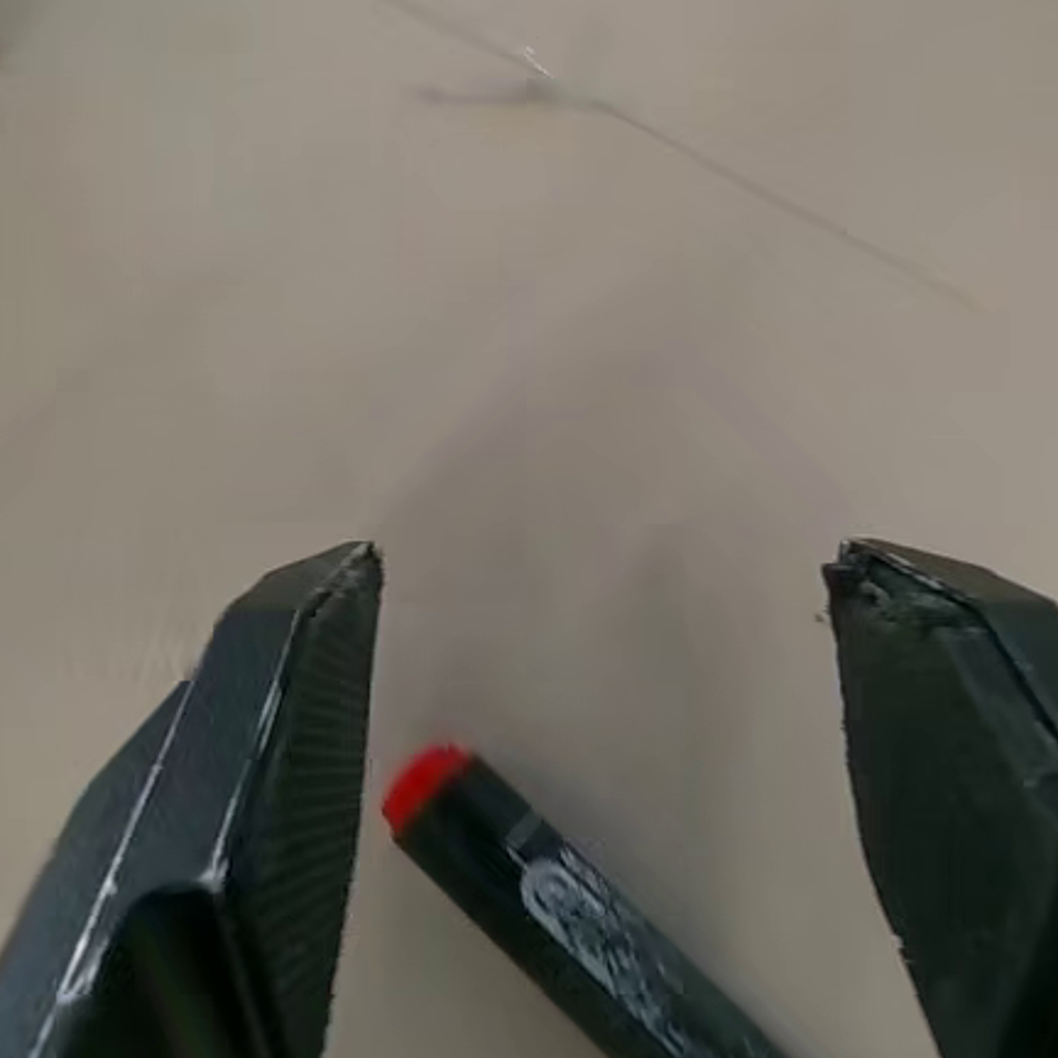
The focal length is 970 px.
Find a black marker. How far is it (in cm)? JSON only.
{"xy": [552, 912], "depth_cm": 11.0}
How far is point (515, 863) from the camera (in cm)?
11.2
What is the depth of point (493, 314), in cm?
15.5
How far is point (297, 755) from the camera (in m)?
0.068
